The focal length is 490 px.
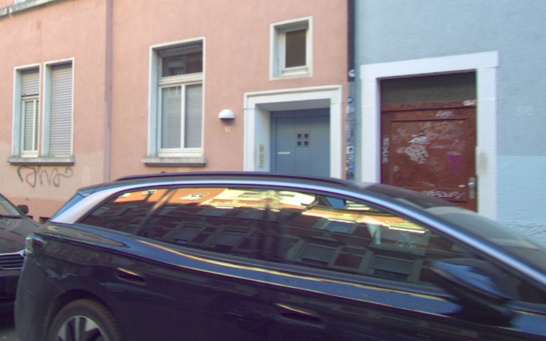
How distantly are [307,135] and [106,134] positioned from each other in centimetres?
374

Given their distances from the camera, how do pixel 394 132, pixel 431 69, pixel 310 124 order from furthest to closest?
1. pixel 310 124
2. pixel 394 132
3. pixel 431 69

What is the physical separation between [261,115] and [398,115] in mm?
1960

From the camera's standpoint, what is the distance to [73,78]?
9.03 meters

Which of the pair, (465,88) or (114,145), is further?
(114,145)

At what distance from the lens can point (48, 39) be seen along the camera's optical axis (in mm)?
9395

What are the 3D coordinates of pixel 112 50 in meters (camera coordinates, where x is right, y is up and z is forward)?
(-2.98, 2.18, 8.80)

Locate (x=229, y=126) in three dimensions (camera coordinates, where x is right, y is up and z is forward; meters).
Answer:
(-0.68, 0.66, 7.64)

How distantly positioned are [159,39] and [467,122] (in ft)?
16.2

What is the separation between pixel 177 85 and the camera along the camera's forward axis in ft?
27.5

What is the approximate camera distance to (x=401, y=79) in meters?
6.71

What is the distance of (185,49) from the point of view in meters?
8.25

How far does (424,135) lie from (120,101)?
16.9ft

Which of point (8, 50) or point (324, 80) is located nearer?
point (324, 80)

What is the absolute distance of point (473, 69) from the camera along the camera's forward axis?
633 centimetres

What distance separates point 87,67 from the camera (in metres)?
8.88

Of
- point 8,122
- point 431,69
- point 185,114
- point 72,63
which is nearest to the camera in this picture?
point 431,69

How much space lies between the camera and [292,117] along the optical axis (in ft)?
25.0

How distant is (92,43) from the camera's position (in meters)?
8.83

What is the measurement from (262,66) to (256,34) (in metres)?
0.51

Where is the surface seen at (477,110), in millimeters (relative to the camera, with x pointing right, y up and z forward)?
(2403, 701, 6364)

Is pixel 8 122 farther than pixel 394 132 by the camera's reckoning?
Yes

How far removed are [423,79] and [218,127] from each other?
2982mm
